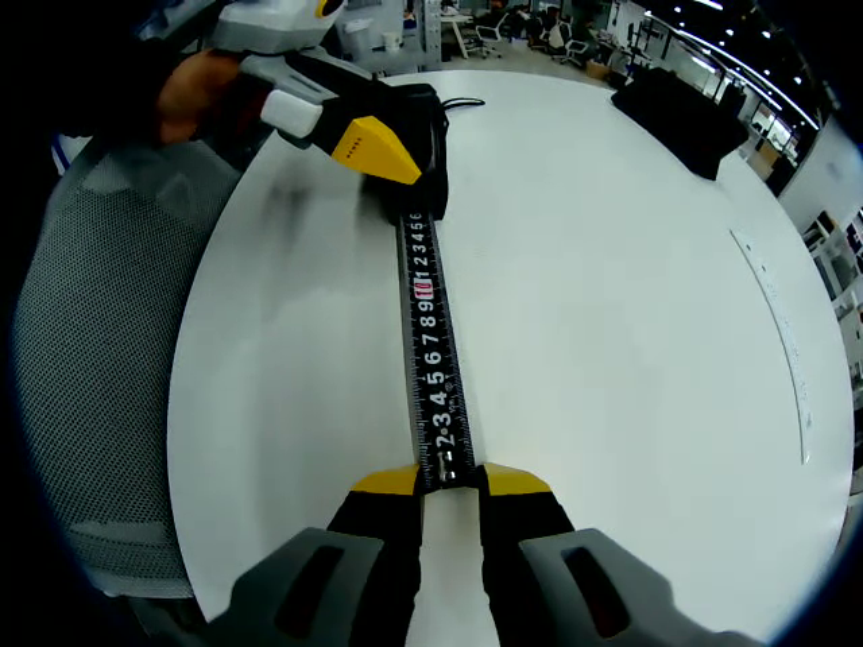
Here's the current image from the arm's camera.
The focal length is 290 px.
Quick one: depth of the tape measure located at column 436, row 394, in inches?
The camera is 5.0 inches from the tape measure located at column 436, row 394.
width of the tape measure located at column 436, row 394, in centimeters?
2.4 centimeters wide.
